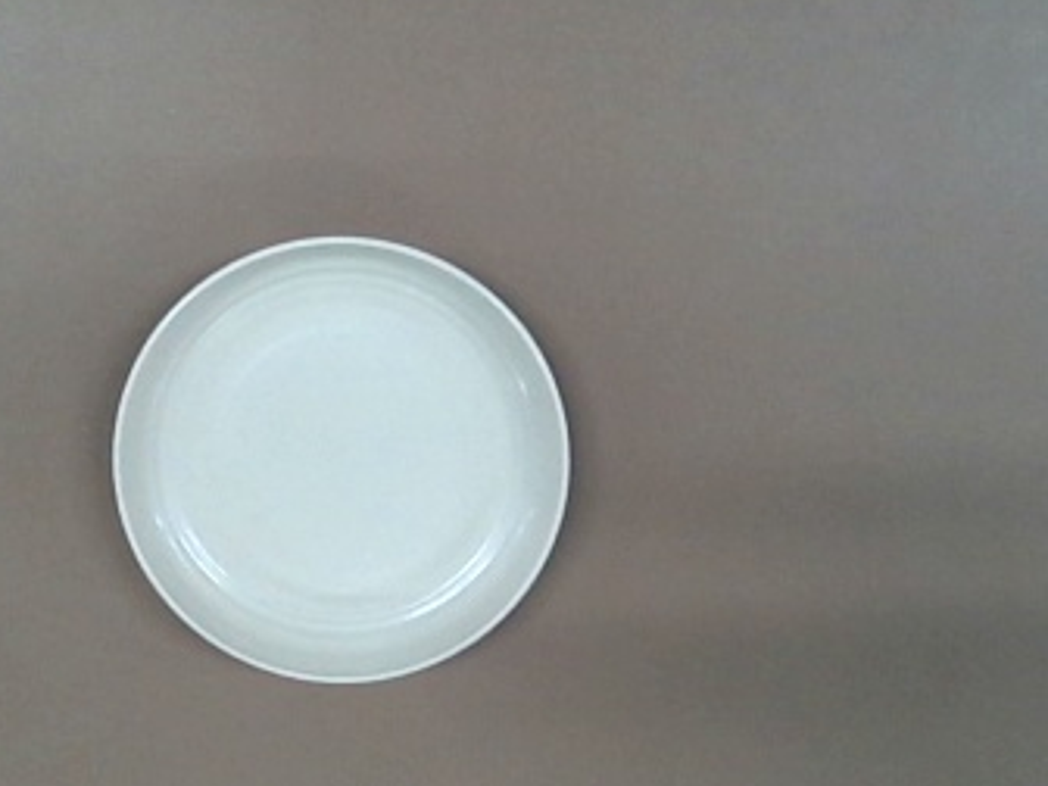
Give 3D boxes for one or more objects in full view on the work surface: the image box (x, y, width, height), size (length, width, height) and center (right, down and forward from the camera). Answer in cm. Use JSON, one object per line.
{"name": "white plate", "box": [112, 237, 459, 446], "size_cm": [19.4, 19.4, 1.9], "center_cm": [-8.1, 3.1, 53.6]}

